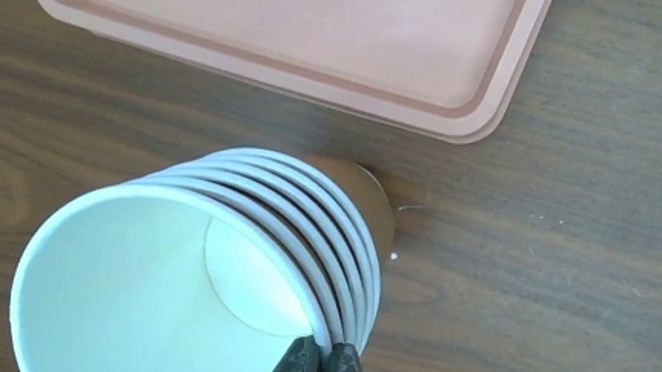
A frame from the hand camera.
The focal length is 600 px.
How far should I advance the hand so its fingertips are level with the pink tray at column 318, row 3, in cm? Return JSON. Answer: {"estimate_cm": 18.9}
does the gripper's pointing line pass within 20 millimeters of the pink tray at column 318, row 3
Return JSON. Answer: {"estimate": true}
